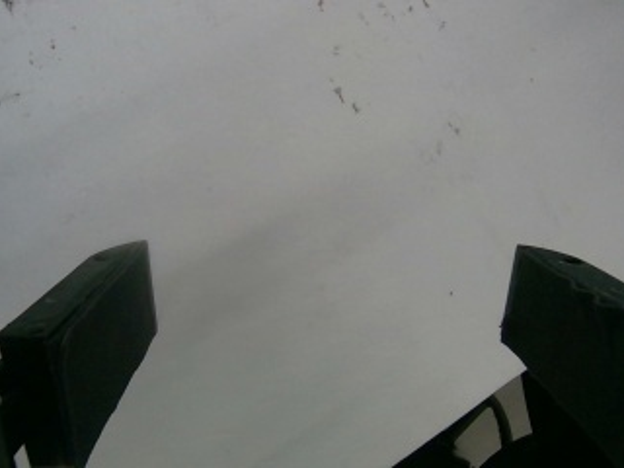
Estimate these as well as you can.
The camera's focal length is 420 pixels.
The spot at pixel (428, 137) lies at roughly 209mm from the camera.
In camera coordinates, the spot at pixel (12, 22) has a depth of 164mm.
Along the camera's viewing axis, the spot at pixel (607, 153) is 235mm out.
